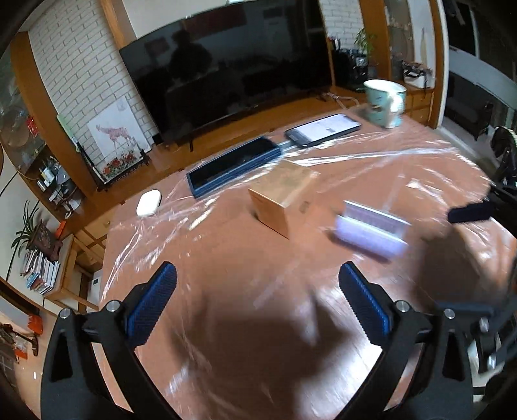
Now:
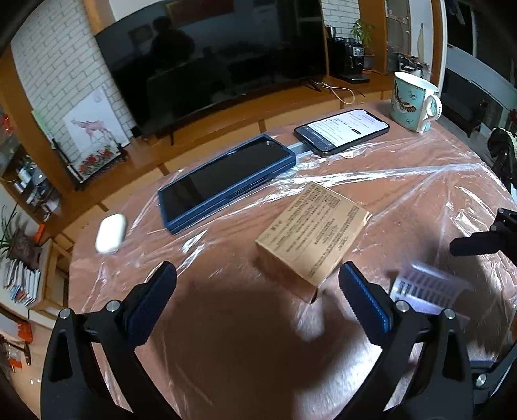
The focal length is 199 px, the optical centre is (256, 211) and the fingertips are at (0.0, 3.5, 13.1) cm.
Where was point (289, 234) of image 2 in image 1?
[266, 184]
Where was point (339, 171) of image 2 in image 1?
[313, 157]
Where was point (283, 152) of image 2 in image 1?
[272, 146]
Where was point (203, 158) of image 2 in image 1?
[218, 153]
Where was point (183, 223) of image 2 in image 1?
[204, 190]
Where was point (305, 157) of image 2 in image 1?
[290, 150]
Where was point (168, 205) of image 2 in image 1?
[194, 180]
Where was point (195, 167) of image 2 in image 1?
[213, 159]
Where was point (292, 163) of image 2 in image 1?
[279, 152]
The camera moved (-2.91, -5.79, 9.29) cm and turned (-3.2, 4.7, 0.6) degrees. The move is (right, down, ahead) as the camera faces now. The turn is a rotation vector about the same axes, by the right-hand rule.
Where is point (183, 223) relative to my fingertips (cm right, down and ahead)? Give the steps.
Match in image 1: (204, 190)
Lens distortion: small
Without the rotation = (204, 190) rotated by (3.2, -4.7, -0.6) degrees = (185, 179)
Parallax in y = 179 - 223 = -44 px
Pixels from centre = 179 - 211 = -32 px
Depth = (focal length * move down - pixels from centre * move ahead) / parallax = (199 * (-5.79) - (-32) * 9.29) / (-44) = (-1152.21 - (-297.28)) / (-44) = -854.93 / (-44) = 19.4 cm
Right of the camera: about -7.5 cm
Down from the camera: about 1.3 cm
Offset = (right, down, depth) - fingertips = (-7.5, 1.3, 19.4) - (0.0, 3.5, 13.1) = (-7.5, -2.2, 6.3) cm
Would closing now pinch that exact spot? no
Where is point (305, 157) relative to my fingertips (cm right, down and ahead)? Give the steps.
Match in image 1: (290, 150)
Lens distortion: small
Without the rotation = (290, 150) rotated by (3.2, -4.7, -0.6) degrees = (273, 138)
Parallax in x = 273 - 305 = -32 px
Pixels from centre = 273 - 256 = 17 px
Depth = (focal length * move right - pixels from centre * move ahead) / parallax = (199 * (-2.91) - 17 * 9.29) / (-32) = (-579.09 - 157.93) / (-32) = -737.02 / (-32) = 23.0 cm
Right of the camera: about 6.0 cm
Down from the camera: about -6.5 cm
Offset = (right, down, depth) - fingertips = (6.0, -6.5, 23.0) - (0.0, 3.5, 13.1) = (6.0, -10.0, 9.9) cm
Would closing now pinch that exact spot? no
